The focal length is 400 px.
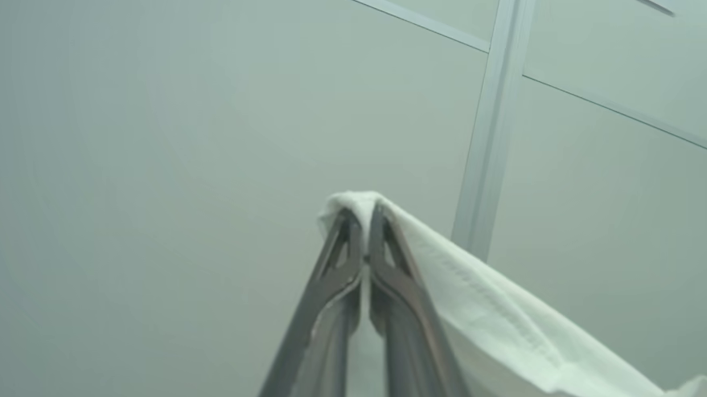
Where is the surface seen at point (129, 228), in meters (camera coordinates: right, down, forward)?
(-0.212, 0.029, 0.371)

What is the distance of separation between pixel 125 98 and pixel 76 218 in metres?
0.120

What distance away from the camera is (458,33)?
1.547 feet

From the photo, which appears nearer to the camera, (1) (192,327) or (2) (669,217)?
(1) (192,327)

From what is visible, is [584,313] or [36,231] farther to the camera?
[584,313]

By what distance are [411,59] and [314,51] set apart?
0.380 ft

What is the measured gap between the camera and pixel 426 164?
0.471m

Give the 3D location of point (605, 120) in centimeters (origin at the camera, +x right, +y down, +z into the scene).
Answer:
(35.2, -10.9, 54.4)

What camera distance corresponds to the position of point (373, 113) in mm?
444

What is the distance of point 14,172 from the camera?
336mm

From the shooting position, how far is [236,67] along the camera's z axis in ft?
1.273

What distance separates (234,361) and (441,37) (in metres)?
0.434

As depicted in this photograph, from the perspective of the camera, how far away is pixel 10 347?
0.344 meters

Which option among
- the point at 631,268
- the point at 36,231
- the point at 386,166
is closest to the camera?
the point at 36,231

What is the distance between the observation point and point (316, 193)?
0.429m

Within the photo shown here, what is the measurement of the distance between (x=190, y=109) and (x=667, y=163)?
661 millimetres

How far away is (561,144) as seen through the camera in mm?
527

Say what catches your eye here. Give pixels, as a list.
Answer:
- garment [544, 353]
